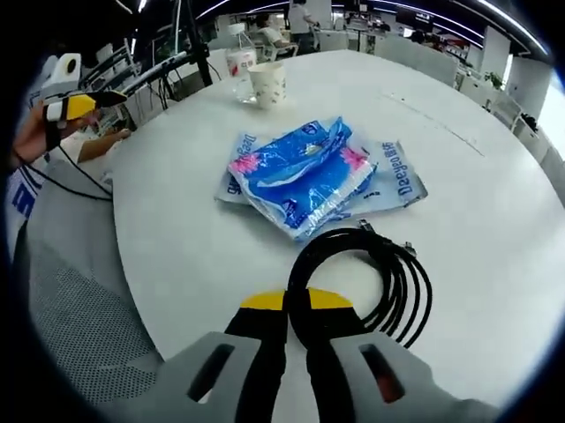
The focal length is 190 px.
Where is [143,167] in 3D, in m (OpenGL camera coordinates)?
(-0.271, 0.070, -0.256)

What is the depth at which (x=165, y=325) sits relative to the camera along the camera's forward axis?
0.120m

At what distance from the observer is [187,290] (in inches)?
5.58

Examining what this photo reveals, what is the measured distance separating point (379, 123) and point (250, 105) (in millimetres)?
243

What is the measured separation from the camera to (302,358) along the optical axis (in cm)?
10.7

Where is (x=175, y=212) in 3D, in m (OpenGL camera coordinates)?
(-0.140, -0.008, -0.192)

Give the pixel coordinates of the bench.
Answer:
(494, 203)

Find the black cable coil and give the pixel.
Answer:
(365, 277)

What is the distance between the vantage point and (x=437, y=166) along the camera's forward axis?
8.07 inches

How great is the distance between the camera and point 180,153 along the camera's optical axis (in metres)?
0.258

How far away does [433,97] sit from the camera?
14.31 inches

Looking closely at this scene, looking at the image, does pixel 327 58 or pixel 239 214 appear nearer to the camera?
pixel 239 214

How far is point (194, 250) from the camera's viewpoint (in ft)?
0.539

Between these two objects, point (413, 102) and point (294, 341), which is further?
point (413, 102)

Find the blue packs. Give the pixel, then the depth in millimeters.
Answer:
(305,172), 162 millimeters

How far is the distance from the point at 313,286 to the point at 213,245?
0.332ft

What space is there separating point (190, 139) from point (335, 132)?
25.0 cm

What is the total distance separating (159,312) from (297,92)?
17.26 inches

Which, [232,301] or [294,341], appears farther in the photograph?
[232,301]

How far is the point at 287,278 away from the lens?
14.6 centimetres
